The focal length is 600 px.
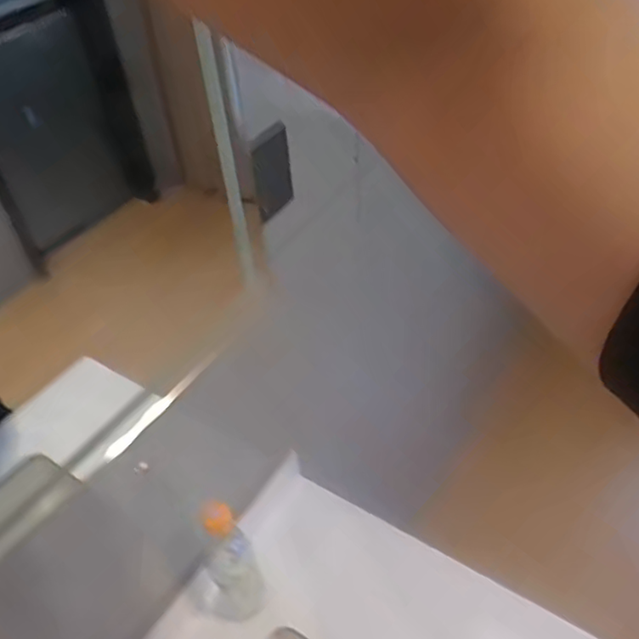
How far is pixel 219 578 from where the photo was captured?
69.0 centimetres

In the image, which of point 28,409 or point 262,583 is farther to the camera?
point 28,409

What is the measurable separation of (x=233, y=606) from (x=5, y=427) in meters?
0.489

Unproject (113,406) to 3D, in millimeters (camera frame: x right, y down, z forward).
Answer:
(-336, 142, 983)

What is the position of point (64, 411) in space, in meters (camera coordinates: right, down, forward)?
(-0.411, 0.148, 0.970)

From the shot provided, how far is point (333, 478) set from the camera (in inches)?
33.26

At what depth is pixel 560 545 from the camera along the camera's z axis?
0.653 meters

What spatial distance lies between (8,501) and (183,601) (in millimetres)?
359

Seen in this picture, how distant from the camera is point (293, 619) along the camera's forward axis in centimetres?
72.9

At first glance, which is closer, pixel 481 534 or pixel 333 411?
pixel 481 534

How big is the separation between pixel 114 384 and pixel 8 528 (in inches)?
10.30

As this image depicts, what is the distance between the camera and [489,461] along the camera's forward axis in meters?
0.653

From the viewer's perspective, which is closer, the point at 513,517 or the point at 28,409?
the point at 513,517

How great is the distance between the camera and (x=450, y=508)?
0.730m

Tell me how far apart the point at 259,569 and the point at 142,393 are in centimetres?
37.7

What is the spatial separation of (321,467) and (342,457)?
0.136ft

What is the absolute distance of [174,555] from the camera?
740 millimetres

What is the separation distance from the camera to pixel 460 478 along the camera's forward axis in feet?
2.282

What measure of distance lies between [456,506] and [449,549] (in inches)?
3.14

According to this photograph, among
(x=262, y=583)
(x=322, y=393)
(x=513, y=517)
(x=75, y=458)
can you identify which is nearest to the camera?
(x=513, y=517)

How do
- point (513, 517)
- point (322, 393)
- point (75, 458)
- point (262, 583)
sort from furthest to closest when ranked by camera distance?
1. point (75, 458)
2. point (322, 393)
3. point (262, 583)
4. point (513, 517)

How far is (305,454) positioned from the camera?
866mm

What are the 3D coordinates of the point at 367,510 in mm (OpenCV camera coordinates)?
(66, 261, 824)
